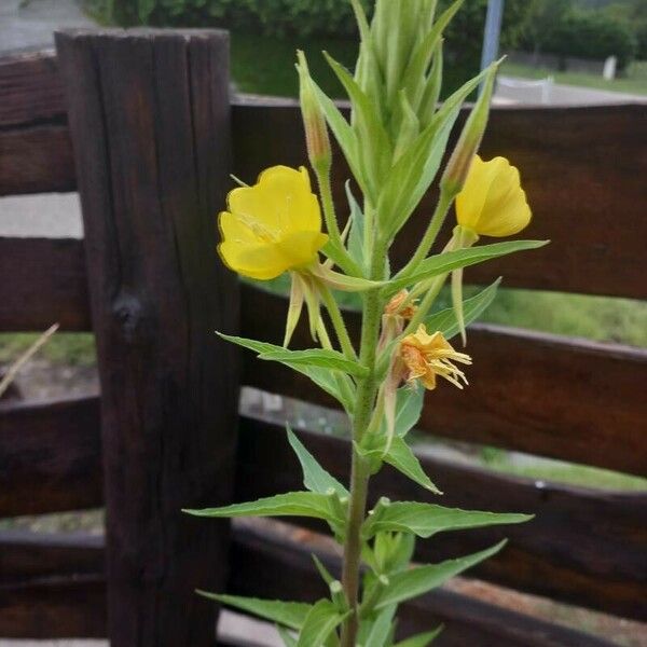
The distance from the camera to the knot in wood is 89.4 centimeters.
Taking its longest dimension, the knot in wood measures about 3.8 centimeters.
